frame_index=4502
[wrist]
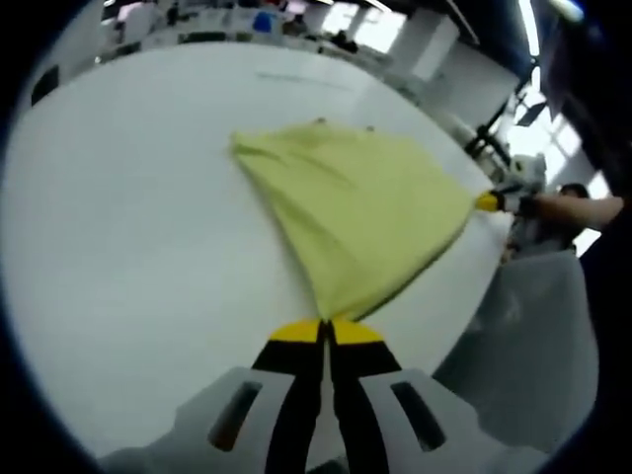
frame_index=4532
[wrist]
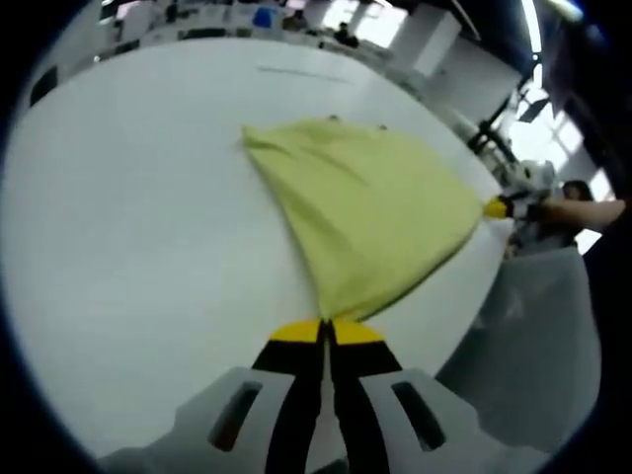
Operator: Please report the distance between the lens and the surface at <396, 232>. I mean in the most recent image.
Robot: I'd say 7.2in.
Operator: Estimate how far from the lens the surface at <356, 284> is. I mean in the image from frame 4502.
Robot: Looks like 5.6in.
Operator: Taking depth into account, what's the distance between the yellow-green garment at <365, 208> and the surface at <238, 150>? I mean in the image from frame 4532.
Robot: Straight line: 5.3in.
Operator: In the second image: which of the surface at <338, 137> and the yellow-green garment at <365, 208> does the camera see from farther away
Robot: The surface at <338, 137>, I'd say.
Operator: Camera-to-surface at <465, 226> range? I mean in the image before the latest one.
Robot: Somewhere near 11.3in.
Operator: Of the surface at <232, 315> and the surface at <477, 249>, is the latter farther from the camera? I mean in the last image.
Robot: yes
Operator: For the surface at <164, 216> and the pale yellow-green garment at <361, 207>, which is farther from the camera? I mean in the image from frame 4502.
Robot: The pale yellow-green garment at <361, 207> is the farther one.
